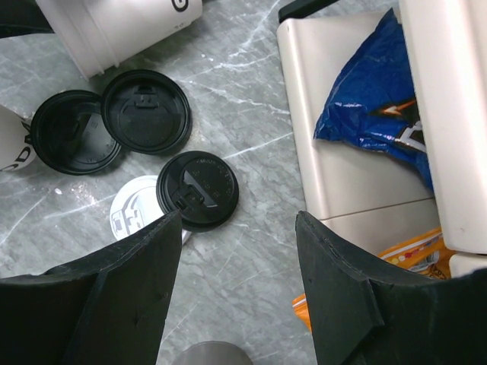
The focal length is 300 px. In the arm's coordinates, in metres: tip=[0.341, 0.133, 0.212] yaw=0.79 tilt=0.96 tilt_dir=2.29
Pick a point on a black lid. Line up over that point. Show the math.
Black lid: at (196, 184)
Where the gripper would land: (228, 211)
Offset right in the image ≈ -0.033 m
Offset up in the image ≈ 0.029 m
Image right, in the arm's axes = (cos(yaw), sin(yaw)) = (cos(0.79), sin(0.79)) = (0.704, 0.710)
Image up, in the arm's axes = (-sin(yaw), cos(yaw)) = (-0.710, 0.704)
Move = offset right × image right + offset up × image up = -0.033 × (0.704, 0.710) + 0.029 × (-0.710, 0.704) = (-0.044, -0.003) m
New position = tip + move = (0.341, 0.133) + (-0.044, -0.003) = (0.297, 0.130) m
Distance to move = √((-0.044)² + (-0.003)²) = 0.044 m
Already lined up (within 0.02 m)? 0.044 ≥ 0.02, so no
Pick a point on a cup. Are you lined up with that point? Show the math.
Cup: at (17, 153)
Where the gripper would land: (228, 211)
Offset right in the image ≈ -0.210 m
Offset up in the image ≈ 0.056 m
Image right, in the arm's axes = (cos(yaw), sin(yaw)) = (cos(0.79), sin(0.79)) = (0.704, 0.710)
Image up, in the arm's axes = (-sin(yaw), cos(yaw)) = (-0.710, 0.704)
Move = offset right × image right + offset up × image up = -0.210 × (0.704, 0.710) + 0.056 × (-0.710, 0.704) = (-0.188, -0.110) m
New position = tip + move = (0.341, 0.133) + (-0.188, -0.110) = (0.153, 0.023) m
Distance to move = √((-0.188)² + (-0.110)²) = 0.218 m
Lined up (within 0.02 m)? 0.218 ≥ 0.02, so no
